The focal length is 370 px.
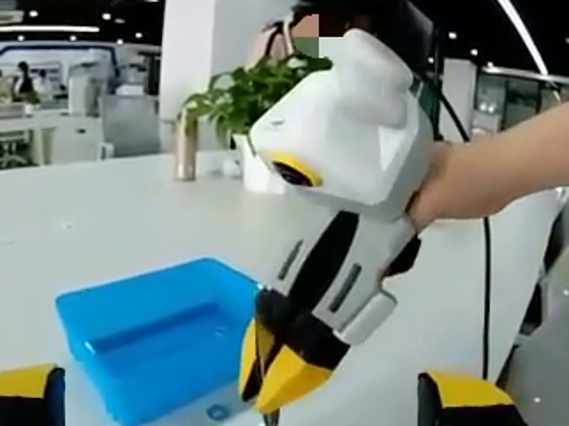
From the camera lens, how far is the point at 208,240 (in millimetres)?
558

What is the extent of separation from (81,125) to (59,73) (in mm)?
2952

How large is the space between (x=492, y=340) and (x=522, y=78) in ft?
19.391

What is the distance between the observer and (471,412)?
0.076 meters

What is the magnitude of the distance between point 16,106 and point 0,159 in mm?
678

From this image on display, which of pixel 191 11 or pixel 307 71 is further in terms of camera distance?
pixel 191 11

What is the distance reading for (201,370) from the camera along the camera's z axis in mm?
246

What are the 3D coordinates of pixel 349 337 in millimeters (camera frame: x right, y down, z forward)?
(34, 62, 178)

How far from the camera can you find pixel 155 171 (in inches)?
38.23

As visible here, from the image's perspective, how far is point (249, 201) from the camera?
0.775 m

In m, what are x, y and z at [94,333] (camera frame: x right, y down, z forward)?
(-0.166, 0.110, 0.287)

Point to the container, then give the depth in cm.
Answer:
(162, 337), 31.7 cm

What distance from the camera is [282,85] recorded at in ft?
2.371

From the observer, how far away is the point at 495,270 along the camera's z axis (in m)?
0.518

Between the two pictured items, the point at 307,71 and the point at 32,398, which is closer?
the point at 32,398

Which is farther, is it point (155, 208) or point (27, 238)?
point (155, 208)

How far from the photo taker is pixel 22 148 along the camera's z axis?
370.3 centimetres

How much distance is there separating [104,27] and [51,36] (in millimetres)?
815
